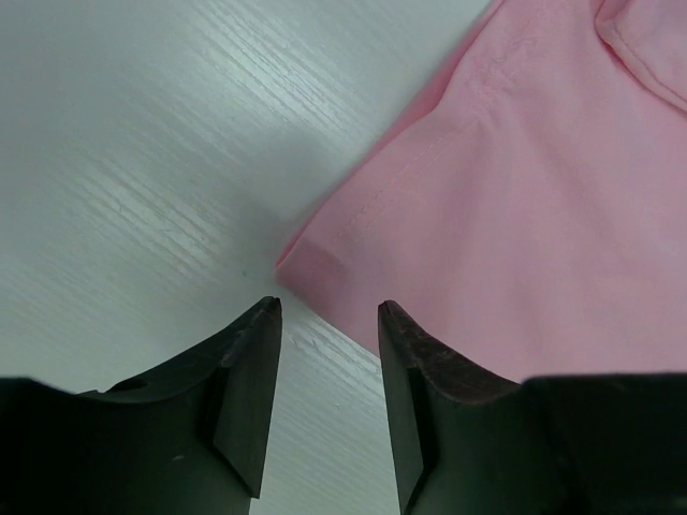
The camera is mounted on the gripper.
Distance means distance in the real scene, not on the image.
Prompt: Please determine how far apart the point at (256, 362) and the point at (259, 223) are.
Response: 60 mm

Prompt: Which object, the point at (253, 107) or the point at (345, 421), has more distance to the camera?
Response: The point at (345, 421)

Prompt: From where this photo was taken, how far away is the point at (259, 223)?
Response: 160 mm

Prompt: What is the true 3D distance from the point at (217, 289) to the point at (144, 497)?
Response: 107 mm

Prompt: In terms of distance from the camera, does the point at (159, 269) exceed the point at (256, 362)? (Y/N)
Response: Y

